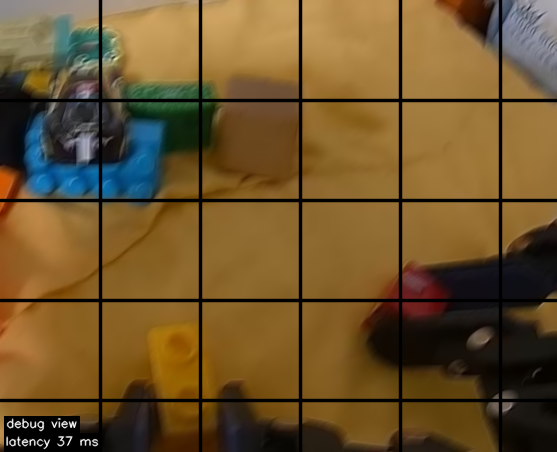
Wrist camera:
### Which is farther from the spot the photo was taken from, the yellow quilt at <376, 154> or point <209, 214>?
Looks like the yellow quilt at <376, 154>.

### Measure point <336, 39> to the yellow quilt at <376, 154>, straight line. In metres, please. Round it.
~0.08 m

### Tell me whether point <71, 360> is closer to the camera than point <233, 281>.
Yes

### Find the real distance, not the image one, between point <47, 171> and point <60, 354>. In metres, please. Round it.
They're about 0.07 m apart.

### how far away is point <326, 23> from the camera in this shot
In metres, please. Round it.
Somewhere near 0.30 m.

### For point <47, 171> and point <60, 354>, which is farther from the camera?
Looks like point <47, 171>.

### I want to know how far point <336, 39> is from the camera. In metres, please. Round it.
0.29 m, roughly.

